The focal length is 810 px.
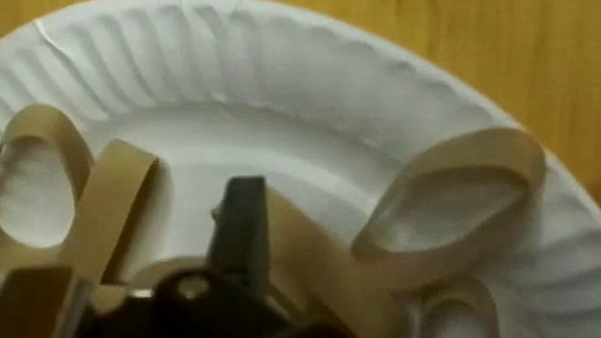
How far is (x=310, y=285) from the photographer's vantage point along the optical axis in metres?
0.187

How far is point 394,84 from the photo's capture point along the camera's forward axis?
171mm

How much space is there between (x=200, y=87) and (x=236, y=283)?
0.278 feet

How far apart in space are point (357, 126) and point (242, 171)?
0.034 meters

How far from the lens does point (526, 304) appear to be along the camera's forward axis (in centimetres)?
18.0

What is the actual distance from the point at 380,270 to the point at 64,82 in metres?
0.093

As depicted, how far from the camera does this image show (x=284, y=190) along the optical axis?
0.196 m

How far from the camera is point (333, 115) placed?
0.599 ft

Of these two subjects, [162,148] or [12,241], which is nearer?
[162,148]

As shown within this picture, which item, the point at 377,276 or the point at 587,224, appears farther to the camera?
the point at 377,276

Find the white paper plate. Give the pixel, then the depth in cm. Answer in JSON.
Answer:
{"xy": [346, 55], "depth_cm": 17.2}

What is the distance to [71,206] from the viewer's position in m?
0.227

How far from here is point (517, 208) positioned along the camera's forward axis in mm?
168

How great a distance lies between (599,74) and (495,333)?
0.208ft

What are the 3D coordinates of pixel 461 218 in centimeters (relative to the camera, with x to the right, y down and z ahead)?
(3.5, 1.1, 17.5)

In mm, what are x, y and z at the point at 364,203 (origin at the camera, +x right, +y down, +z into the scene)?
(15, 8, 190)

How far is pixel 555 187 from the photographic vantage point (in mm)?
166

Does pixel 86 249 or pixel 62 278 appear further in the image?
pixel 86 249
